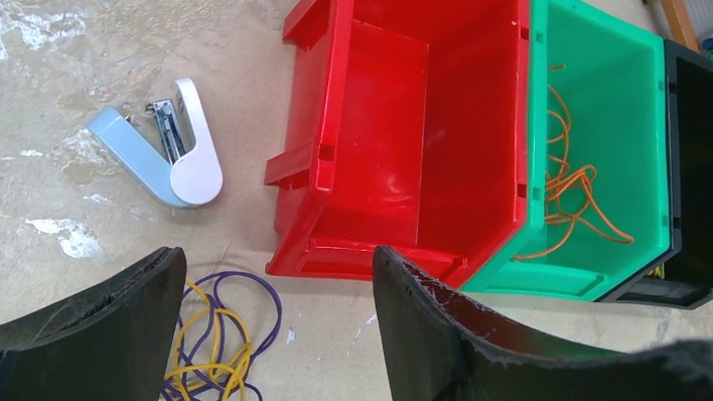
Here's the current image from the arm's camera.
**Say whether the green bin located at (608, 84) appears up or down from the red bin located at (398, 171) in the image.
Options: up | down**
up

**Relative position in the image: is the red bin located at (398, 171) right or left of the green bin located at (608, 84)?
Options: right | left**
left

